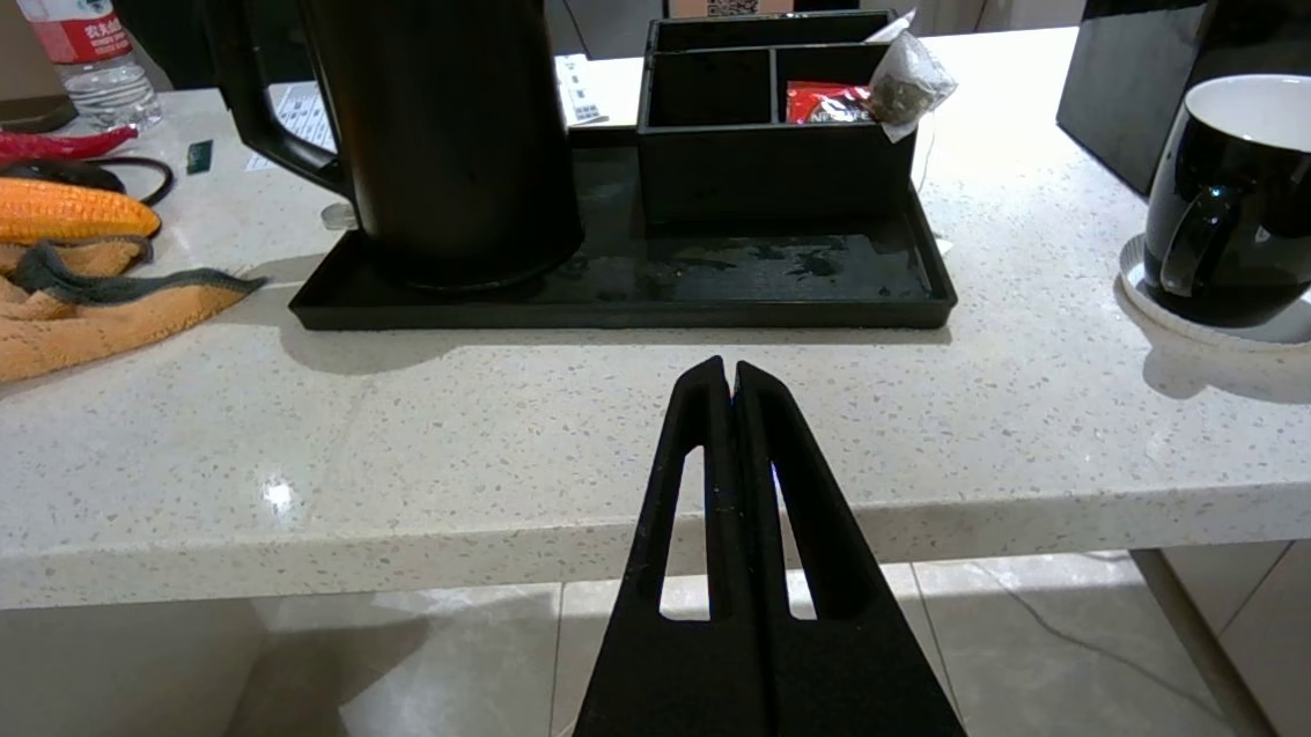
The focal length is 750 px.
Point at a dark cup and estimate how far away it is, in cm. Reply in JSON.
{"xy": [1254, 197], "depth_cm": 36.2}
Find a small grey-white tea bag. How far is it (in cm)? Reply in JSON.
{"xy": [907, 79], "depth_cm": 46.6}
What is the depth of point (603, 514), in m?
0.35
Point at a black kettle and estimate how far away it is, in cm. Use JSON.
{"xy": [444, 129], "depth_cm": 43.8}
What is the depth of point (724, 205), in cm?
53.4
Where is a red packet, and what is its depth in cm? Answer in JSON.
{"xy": [832, 102], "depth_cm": 54.8}
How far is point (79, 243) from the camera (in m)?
0.57
